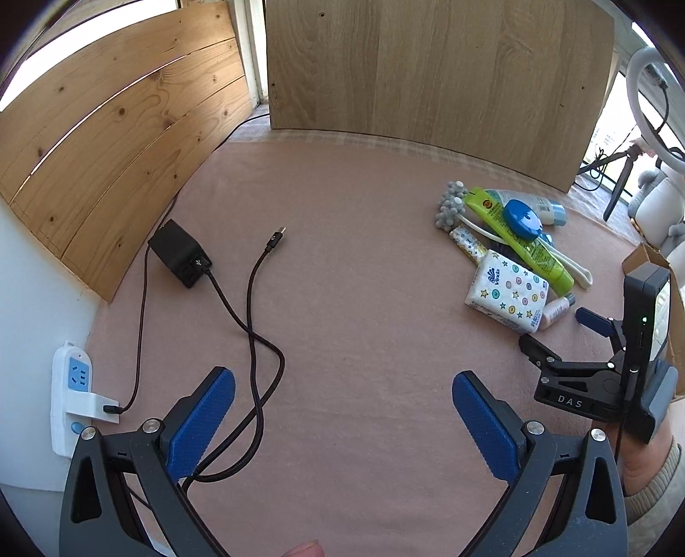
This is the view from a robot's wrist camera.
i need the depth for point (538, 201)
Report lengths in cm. About 26.6 cm from the camera.
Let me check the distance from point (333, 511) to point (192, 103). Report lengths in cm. roughly 51.4 cm
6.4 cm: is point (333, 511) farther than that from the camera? yes
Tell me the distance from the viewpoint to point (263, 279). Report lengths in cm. Roughly 24.1 cm from the viewpoint.
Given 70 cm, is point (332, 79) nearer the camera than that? yes
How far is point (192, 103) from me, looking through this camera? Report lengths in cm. It's roughly 27.0 cm from the lens.
